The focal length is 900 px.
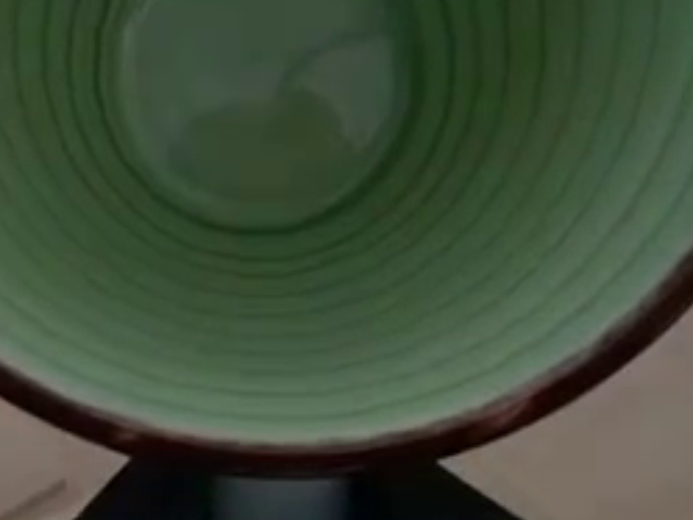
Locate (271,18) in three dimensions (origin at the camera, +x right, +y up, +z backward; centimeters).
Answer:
(-1.2, 3.6, -13.6)

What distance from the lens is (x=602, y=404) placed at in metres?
0.382

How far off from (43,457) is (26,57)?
25.3 centimetres

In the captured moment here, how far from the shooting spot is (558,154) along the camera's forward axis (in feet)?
0.326

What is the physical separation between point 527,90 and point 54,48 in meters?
0.060

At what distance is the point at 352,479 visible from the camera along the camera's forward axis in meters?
0.092

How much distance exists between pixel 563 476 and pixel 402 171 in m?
0.281

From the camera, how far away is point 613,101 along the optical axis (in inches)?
3.73

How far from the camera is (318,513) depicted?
96 mm

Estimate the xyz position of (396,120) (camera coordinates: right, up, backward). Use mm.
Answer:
(7, 20, -135)

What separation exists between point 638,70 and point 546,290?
24 millimetres

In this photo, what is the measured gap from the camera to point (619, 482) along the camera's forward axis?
0.382 meters

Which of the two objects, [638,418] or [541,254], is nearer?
[541,254]

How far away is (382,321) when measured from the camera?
3.71 inches

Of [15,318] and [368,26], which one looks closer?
[15,318]

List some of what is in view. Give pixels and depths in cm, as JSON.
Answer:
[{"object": "green mug", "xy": [276, 84], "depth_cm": 13.7}]

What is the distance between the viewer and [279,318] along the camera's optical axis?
0.100 meters

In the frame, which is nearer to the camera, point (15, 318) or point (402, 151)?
point (15, 318)
